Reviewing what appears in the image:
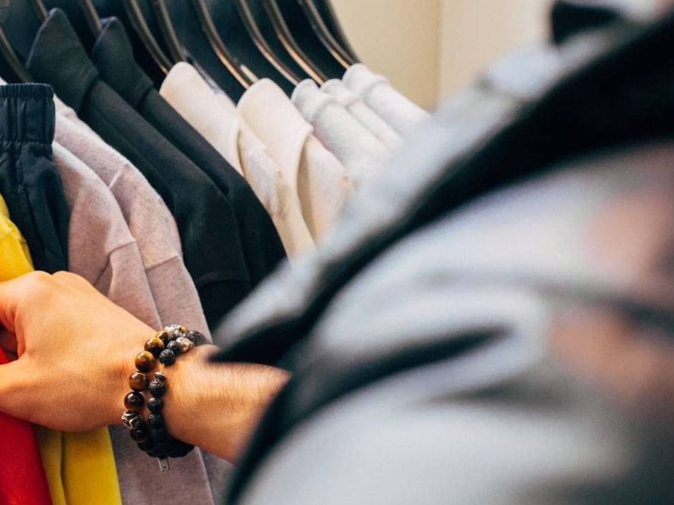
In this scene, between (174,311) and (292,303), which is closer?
(292,303)

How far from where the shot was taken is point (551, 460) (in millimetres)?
273

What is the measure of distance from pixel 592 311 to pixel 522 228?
30 mm

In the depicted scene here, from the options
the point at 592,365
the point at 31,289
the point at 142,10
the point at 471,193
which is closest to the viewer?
the point at 592,365

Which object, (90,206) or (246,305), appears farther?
(90,206)

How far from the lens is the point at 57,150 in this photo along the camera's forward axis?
0.98m

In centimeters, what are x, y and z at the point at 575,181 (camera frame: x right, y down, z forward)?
(6, -2, 31)

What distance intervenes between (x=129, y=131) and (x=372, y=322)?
2.68 ft

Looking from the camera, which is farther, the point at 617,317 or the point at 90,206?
the point at 90,206

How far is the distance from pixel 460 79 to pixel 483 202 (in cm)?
239

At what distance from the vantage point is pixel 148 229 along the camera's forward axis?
0.99 m

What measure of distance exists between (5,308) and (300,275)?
0.57 metres

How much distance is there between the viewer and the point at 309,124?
1.24 metres

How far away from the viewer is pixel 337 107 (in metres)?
1.30

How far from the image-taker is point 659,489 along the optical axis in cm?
27

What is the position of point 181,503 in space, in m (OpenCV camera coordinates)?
(-0.13, 0.20, 0.99)

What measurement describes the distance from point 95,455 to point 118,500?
1.6 inches

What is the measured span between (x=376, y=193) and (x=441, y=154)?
0.03m

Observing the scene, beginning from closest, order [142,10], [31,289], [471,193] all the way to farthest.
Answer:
[471,193] → [31,289] → [142,10]

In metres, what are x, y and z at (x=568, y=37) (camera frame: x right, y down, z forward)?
(0.06, -0.06, 0.33)

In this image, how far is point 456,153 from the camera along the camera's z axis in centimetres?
34

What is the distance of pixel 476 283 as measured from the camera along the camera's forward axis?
298mm

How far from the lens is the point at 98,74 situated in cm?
113
